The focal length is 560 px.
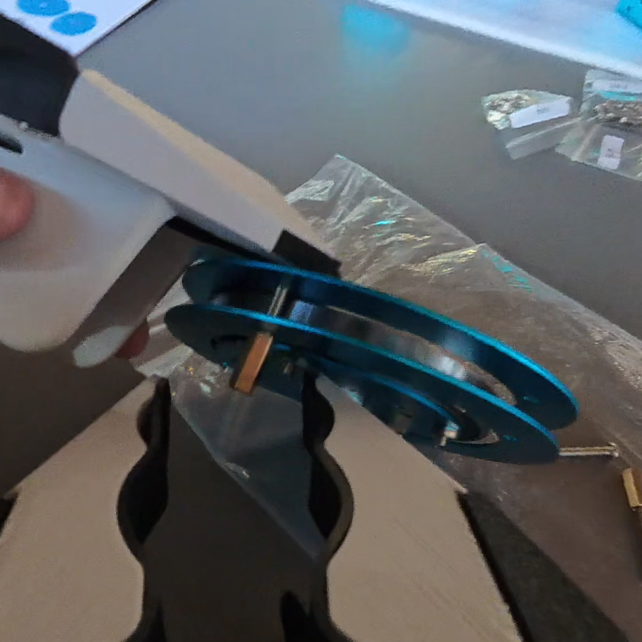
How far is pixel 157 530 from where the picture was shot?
0.195m

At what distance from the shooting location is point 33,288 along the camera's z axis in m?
0.122

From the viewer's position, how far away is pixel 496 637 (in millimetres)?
67

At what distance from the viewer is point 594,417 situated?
0.238 metres

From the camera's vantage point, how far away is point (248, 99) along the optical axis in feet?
1.282

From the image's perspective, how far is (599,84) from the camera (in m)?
0.396

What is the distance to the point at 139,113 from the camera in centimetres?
12.0

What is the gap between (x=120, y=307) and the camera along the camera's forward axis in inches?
5.93
